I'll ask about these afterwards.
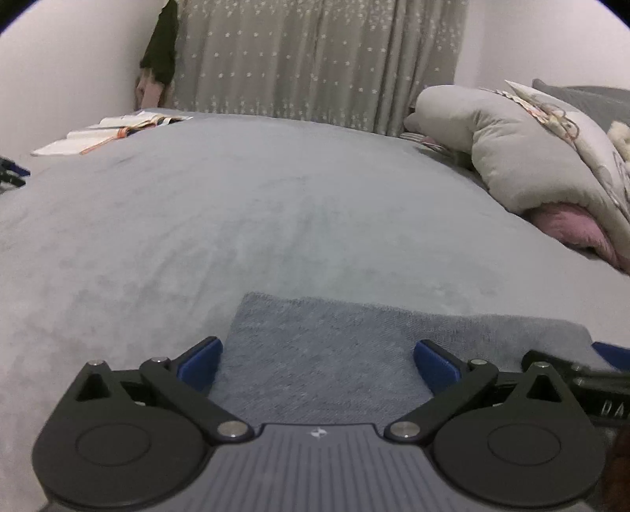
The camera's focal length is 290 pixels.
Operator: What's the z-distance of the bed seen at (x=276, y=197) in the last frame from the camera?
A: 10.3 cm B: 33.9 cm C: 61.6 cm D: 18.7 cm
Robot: B
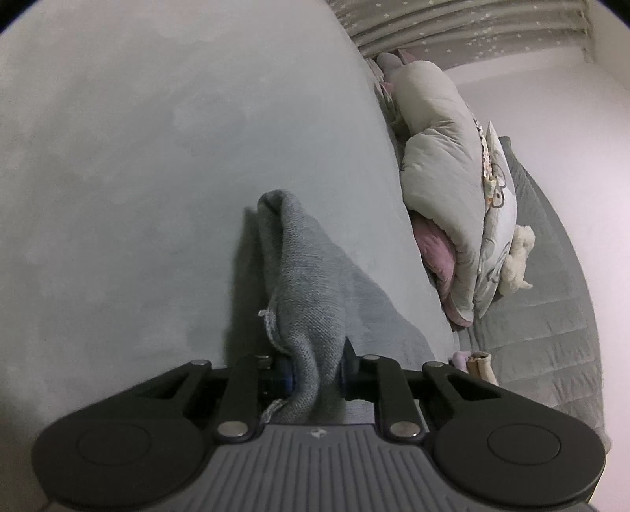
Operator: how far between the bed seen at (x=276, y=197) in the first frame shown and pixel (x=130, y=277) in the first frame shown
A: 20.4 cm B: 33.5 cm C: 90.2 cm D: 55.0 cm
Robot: A
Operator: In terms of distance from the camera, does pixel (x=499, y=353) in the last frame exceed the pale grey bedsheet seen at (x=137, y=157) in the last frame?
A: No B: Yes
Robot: B
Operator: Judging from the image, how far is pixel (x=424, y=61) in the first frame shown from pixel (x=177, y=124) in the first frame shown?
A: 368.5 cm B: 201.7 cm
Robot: B
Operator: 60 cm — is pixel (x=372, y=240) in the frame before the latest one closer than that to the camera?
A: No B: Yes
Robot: B
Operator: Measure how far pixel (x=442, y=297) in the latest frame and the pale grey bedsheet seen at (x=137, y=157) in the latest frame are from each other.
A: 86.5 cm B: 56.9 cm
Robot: A
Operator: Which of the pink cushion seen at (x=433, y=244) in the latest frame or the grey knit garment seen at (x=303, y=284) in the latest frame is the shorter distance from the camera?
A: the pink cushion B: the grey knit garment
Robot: B
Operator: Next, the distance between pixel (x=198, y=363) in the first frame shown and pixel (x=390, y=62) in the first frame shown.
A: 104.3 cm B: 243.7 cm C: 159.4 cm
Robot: B
